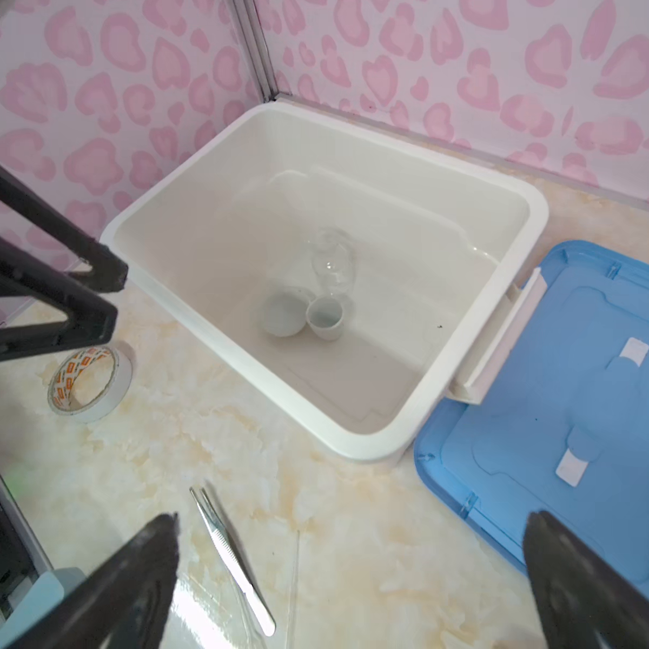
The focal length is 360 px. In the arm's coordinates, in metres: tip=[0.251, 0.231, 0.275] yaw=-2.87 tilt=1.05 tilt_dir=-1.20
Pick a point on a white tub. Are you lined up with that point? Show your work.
White tub: at (444, 224)
Going straight down, the gripper lands at: (397, 563)
Gap right in the image ≈ 0.071 m
Gap up in the image ≈ 0.255 m
Image right, in the arm's axes = (cos(yaw), sin(yaw)) = (cos(-2.87), sin(-2.87)) = (-0.963, -0.268)
Image up, in the arm's axes = (-sin(yaw), cos(yaw)) = (0.268, -0.963)
Move = gap right × image right + gap up × image up = 0.071 × (-0.963, -0.268) + 0.255 × (0.268, -0.963) = (0.000, -0.265) m
Target = tip + move = (0.251, 0.231) + (0.000, -0.265) = (0.251, -0.034) m
Distance to move = √(0.000² + (-0.265)²) = 0.265 m
Lined up (within 0.02 m)? 0.265 ≥ 0.02, so no
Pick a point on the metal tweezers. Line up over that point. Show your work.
Metal tweezers: at (217, 530)
Going straight down, the gripper lands at: (397, 563)
Gap right in the image ≈ -0.171 m
Gap up in the image ≈ 0.028 m
Image right, in the arm's axes = (cos(yaw), sin(yaw)) = (cos(-2.87), sin(-2.87)) = (-0.963, -0.268)
Image up, in the arm's axes = (-sin(yaw), cos(yaw)) = (0.268, -0.963)
Move = gap right × image right + gap up × image up = -0.171 × (-0.963, -0.268) + 0.028 × (0.268, -0.963) = (0.172, 0.019) m
Target = tip + move = (0.251, 0.231) + (0.172, 0.019) = (0.423, 0.250) m
Distance to move = √(0.172² + 0.019²) = 0.173 m
Lined up before the move (within 0.02 m)? 0.173 ≥ 0.02, so no
